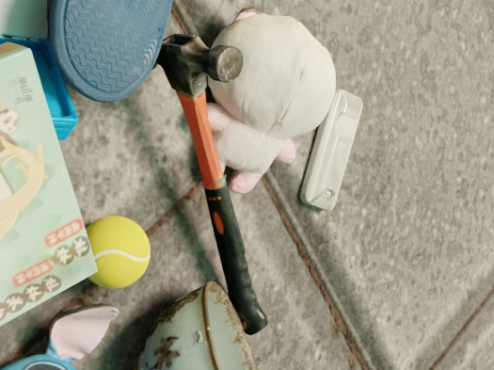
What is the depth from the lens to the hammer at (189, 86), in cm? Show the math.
Edge pixels: (172, 34), (261, 330)
Actual span across the view ≈ 29.5 cm
Apparent span = √((261 - 172)² + (330 - 34)²) = 309 px
Focal length ≈ 860 px
Depth = focal length × actual span / apparent span = 860 × 29.5 / 309 = 82.1 cm
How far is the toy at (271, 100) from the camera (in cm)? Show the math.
Edge pixels: (248, 7), (248, 192)
Actual span across the view ≈ 18.2 cm
Apparent span = 192 - 7 = 185 px
Depth = focal length × actual span / apparent span = 860 × 18.2 / 185 = 84.6 cm
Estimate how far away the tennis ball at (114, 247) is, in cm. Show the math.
Edge pixels: (117, 215), (117, 288)
Actual span across the view ≈ 6.6 cm
Apparent span = 288 - 215 = 73 px
Depth = focal length × actual span / apparent span = 860 × 6.6 / 73 = 77.8 cm
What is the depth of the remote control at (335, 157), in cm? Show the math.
Edge pixels: (347, 91), (314, 208)
Actual span across the view ≈ 13.5 cm
Apparent span = √((347 - 314)² + (208 - 91)²) = 122 px
Depth = focal length × actual span / apparent span = 860 × 13.5 / 122 = 95.2 cm
